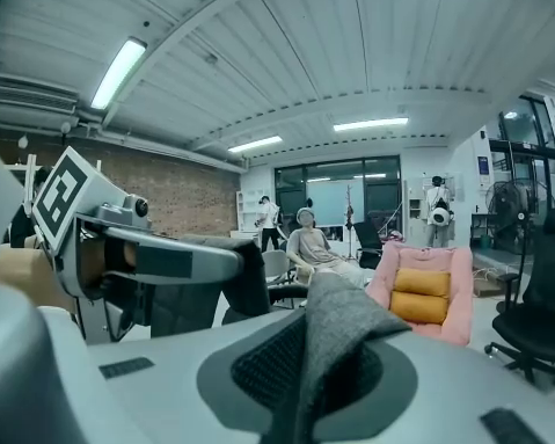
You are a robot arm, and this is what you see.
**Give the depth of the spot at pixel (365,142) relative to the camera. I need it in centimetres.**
385.7 centimetres

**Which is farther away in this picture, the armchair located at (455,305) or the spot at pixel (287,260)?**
the spot at pixel (287,260)

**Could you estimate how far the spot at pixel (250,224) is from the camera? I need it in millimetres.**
5366 millimetres

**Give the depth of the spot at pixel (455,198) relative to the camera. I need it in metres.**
2.495 metres

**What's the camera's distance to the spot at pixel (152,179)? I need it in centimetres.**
341.2 centimetres

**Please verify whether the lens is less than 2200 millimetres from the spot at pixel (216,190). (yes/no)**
no

